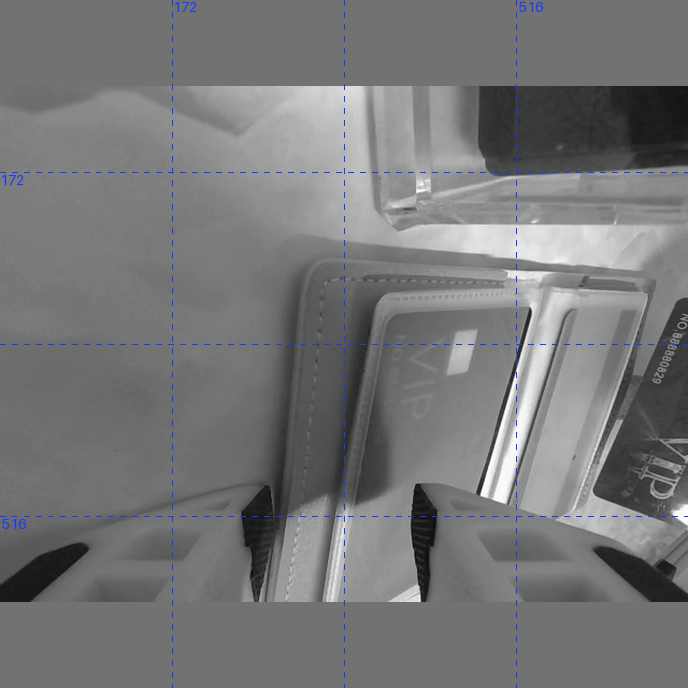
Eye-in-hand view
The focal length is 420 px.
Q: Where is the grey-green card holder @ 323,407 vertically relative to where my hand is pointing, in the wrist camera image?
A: up: 2.2 cm
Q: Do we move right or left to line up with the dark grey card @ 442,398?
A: right
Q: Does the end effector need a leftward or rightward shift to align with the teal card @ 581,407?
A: right
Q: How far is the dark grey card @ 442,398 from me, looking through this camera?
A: ~10.4 cm
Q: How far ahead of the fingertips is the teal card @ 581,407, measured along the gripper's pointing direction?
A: ~6.1 cm
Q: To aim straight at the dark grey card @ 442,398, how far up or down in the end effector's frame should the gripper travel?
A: up: 1.5 cm
